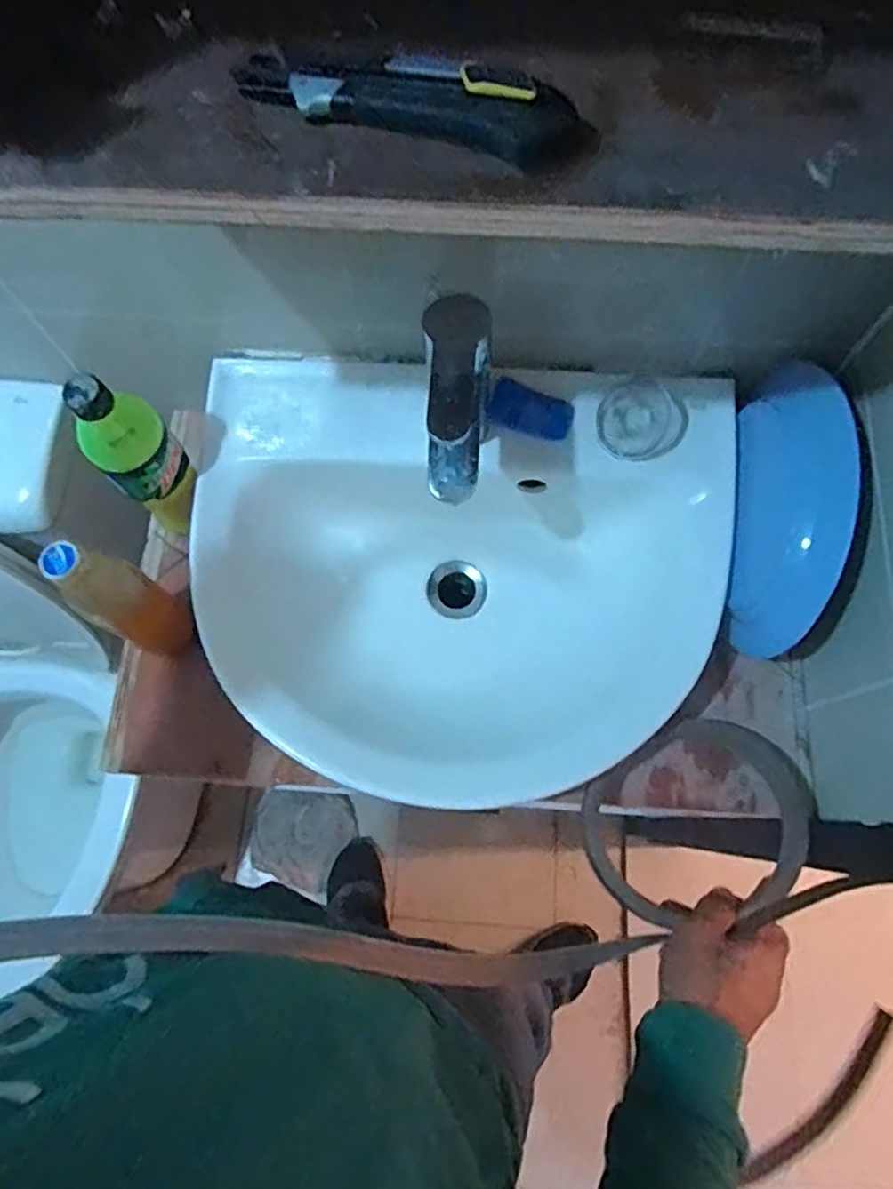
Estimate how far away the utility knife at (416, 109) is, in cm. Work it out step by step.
Edges: (247, 62), (595, 144)
Actual size across the line of sight ≈ 15.4 cm
Size in the image = sqrt((595 - 247)^2 + (144 - 62)^2) = 358 px
Focal length ≈ 680 px
Distance = focal length * actual size / size in the image = 680 * 15.4 / 358 = 29.3 cm
